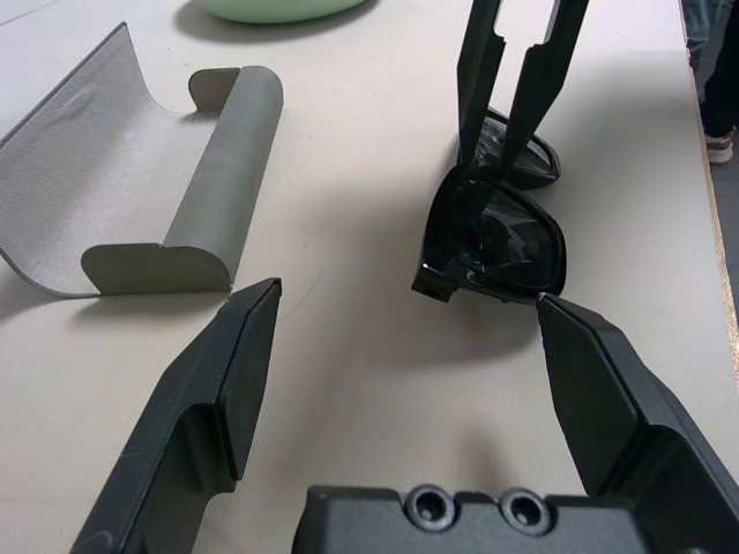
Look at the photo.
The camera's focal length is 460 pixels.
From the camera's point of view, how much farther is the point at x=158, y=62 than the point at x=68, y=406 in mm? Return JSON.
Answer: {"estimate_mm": 192}
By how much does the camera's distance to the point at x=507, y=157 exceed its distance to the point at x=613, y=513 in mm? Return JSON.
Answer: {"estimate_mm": 136}
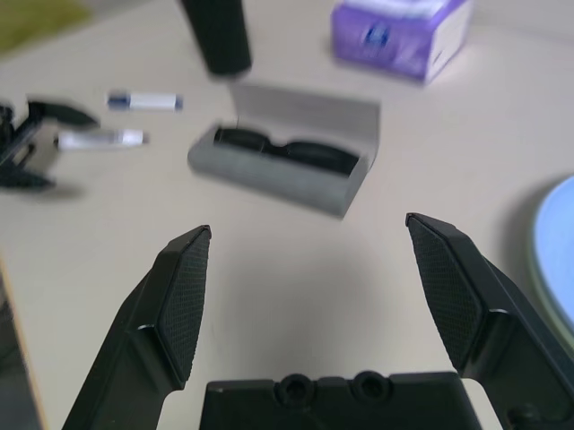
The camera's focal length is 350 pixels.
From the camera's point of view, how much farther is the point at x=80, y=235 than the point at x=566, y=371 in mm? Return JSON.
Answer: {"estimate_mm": 255}
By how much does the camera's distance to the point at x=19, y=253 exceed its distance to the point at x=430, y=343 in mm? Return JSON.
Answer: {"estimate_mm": 102}
